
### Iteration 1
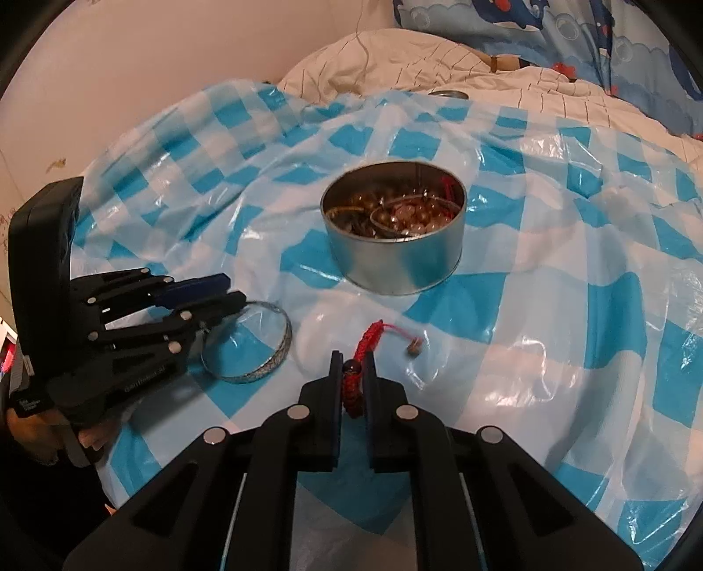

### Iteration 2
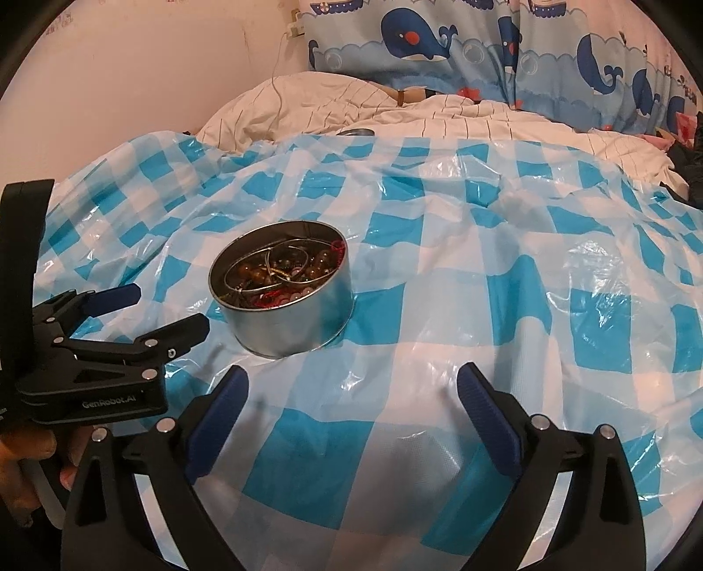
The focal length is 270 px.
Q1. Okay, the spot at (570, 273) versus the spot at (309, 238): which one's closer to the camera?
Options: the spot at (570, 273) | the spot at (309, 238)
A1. the spot at (570, 273)

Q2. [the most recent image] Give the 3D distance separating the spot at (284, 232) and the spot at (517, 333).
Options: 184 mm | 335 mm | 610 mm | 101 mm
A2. 184 mm

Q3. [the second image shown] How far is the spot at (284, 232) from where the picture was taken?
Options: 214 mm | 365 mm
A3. 214 mm

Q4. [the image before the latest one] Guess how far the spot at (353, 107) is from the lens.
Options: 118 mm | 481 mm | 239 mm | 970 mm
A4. 481 mm

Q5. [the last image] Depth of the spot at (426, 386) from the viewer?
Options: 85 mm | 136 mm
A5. 136 mm

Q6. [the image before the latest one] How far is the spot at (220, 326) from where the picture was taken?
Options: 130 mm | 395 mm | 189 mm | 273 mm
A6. 189 mm

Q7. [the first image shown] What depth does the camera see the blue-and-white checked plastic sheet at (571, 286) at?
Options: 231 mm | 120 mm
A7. 120 mm

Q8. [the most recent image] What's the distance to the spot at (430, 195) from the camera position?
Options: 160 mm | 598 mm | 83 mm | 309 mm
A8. 309 mm

